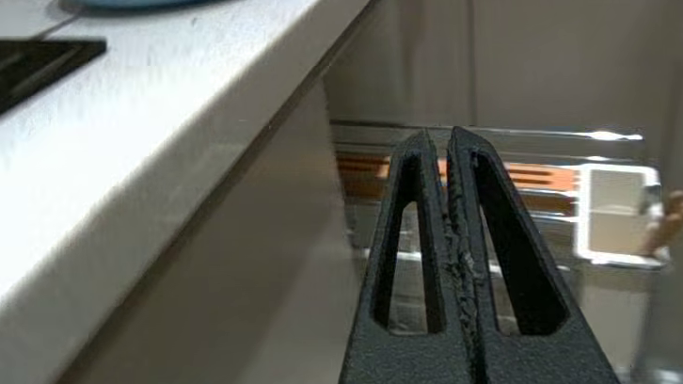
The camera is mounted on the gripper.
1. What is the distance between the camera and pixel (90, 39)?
about 37.5 cm
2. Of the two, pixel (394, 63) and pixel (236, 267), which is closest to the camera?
pixel (236, 267)
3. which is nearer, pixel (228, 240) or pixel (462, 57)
pixel (228, 240)
